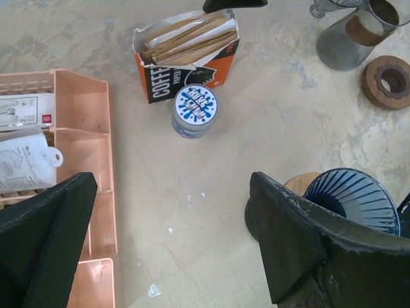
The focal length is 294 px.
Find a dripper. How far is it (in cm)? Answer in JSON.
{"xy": [360, 198], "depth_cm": 29.5}
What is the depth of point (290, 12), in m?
0.556
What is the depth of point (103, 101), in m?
0.473
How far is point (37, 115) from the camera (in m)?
0.419
